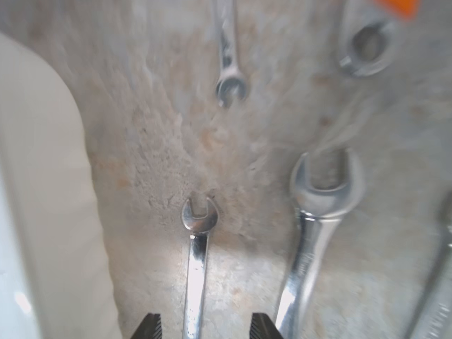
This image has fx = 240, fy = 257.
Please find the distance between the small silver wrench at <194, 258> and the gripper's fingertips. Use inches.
1.5
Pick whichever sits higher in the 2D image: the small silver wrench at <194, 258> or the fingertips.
the small silver wrench at <194, 258>
